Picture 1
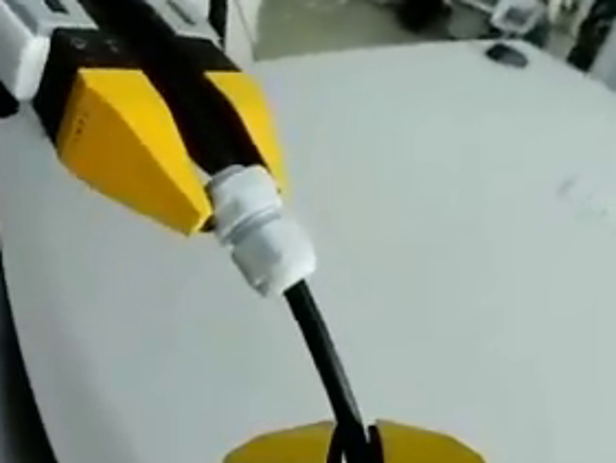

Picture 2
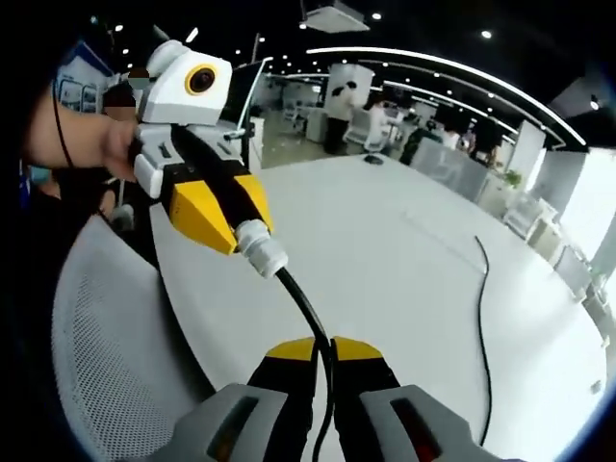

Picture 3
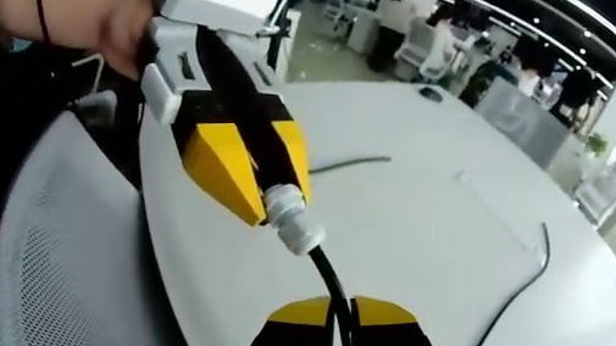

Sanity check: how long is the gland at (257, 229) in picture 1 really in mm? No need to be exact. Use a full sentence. Based on the photo, the length of the gland at (257, 229) in picture 1 is estimated at 33mm.
